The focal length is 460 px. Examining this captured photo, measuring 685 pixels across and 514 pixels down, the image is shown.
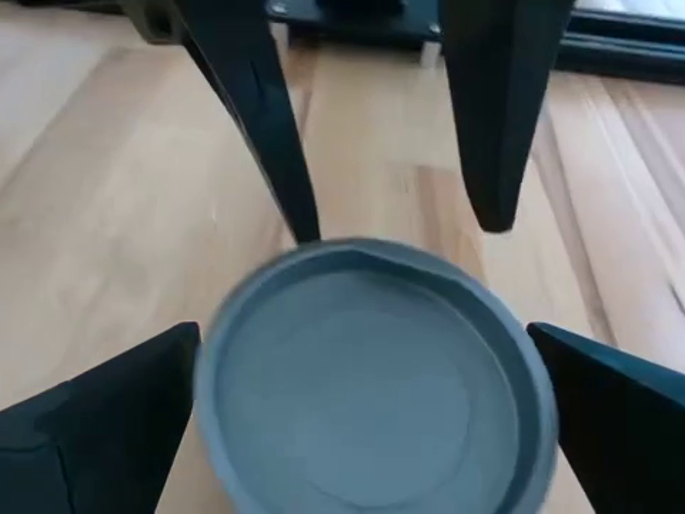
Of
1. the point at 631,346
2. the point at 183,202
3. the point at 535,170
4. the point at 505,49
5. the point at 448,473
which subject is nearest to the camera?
the point at 448,473

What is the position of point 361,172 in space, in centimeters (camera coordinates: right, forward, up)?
(1.0, 24.9, 4.5)

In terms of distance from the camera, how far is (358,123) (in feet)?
0.91

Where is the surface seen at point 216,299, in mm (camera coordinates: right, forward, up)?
(-52, 188, -17)

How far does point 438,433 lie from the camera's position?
0.294ft

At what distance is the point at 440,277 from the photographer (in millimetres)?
99

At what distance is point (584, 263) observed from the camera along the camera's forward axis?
0.733 feet

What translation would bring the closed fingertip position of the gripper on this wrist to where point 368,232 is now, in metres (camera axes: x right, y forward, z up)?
(0.006, 0.111, 0.031)

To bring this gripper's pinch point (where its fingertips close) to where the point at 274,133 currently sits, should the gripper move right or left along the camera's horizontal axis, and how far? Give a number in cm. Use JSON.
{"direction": "left", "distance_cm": 2.2}

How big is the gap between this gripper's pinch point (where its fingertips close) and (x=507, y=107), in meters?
0.06

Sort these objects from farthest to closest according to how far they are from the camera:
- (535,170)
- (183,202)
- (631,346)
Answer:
(535,170) > (183,202) > (631,346)

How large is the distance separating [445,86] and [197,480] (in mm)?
277

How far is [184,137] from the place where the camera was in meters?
0.25

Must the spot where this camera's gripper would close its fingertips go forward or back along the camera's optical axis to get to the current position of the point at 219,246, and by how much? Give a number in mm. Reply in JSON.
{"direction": "forward", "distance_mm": 96}

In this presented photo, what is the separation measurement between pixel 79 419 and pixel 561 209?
9.59 inches

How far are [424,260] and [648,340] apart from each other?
0.15 meters

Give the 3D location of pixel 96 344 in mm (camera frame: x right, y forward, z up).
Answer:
(-92, 169, -33)

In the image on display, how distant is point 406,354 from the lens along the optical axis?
0.314ft

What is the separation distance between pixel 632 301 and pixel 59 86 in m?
0.33

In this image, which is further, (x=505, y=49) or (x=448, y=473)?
(x=505, y=49)

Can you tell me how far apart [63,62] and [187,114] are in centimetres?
9.7

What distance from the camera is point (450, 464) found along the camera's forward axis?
87 millimetres

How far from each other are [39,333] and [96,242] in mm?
47

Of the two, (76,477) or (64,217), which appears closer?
(76,477)

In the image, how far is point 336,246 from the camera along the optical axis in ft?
0.33

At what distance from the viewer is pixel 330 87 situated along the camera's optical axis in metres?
0.30

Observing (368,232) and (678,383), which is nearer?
(678,383)
